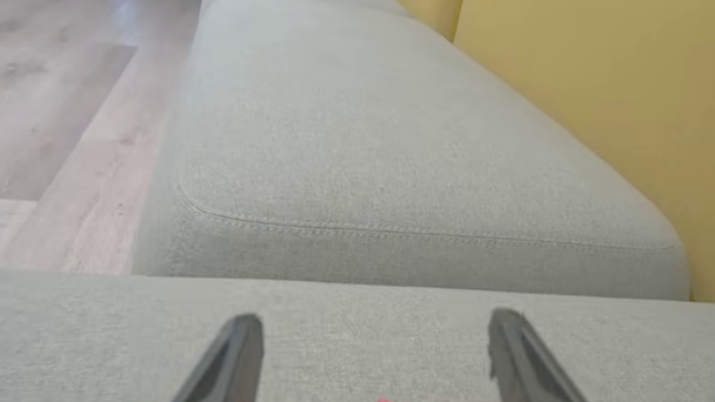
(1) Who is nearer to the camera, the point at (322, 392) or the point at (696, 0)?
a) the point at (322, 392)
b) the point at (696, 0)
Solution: a
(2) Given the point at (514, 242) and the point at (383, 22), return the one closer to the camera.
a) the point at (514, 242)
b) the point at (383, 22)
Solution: a
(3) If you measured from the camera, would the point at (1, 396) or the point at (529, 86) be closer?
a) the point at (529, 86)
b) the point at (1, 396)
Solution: b
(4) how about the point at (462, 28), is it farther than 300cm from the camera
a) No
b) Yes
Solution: a
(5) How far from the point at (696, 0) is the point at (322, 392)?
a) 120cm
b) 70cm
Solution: b
